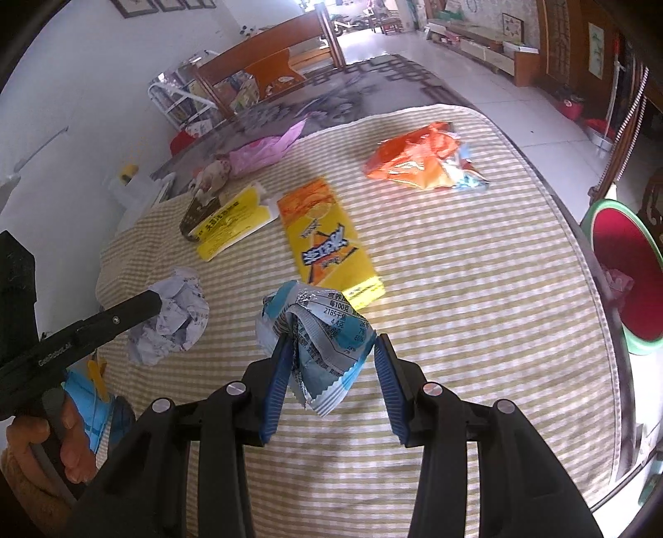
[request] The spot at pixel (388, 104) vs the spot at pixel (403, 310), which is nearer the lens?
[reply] spot at pixel (403, 310)
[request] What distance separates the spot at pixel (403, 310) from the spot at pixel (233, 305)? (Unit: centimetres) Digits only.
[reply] 17.6
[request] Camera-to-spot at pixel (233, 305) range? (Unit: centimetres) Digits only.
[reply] 26.2
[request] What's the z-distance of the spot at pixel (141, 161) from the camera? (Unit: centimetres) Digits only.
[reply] 67.5
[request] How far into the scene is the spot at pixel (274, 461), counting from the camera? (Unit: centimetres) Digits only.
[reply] 17.5
